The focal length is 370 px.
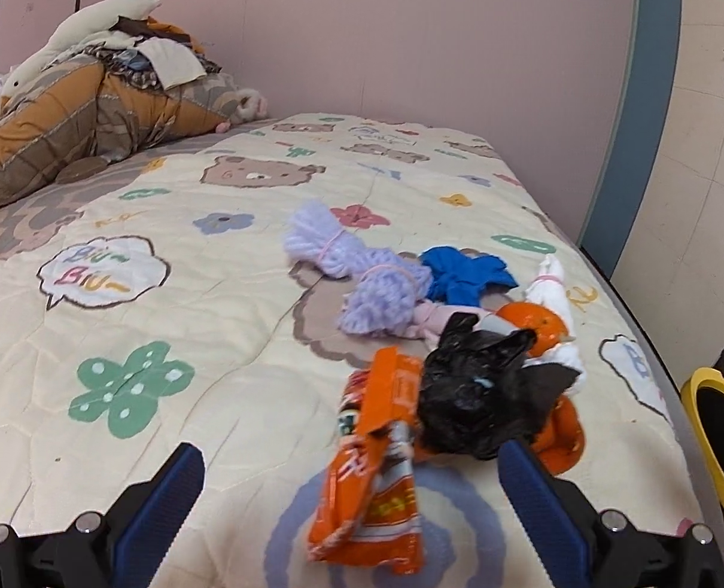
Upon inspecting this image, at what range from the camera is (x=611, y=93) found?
4.167ft

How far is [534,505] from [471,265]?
281 millimetres

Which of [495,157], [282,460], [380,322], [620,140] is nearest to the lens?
[282,460]

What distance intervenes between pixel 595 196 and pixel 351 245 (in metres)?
1.778

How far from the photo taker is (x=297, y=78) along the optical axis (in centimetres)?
150.1

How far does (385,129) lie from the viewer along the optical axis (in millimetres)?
1319

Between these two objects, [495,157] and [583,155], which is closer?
[495,157]

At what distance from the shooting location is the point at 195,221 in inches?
17.18

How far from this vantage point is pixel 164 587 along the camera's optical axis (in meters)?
0.103

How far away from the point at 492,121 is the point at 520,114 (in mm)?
144

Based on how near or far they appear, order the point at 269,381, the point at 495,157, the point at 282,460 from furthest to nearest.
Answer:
the point at 495,157, the point at 269,381, the point at 282,460

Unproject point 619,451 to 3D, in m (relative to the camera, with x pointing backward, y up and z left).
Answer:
(-0.191, -0.102, -0.181)

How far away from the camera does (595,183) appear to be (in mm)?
1541

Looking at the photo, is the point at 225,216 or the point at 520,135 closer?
the point at 225,216

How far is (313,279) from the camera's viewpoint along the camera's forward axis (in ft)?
1.126

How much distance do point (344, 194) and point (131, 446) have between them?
1.600ft

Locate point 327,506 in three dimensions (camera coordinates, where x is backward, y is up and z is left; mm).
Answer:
(-127, -83, 13)

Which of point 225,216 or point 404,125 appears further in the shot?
point 404,125

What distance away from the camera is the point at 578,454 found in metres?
0.164

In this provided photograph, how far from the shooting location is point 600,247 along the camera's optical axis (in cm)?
150.1

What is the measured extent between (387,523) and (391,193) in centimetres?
53.7

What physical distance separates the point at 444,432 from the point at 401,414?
22 mm

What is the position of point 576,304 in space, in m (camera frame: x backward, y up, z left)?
(-0.353, -0.005, -0.234)
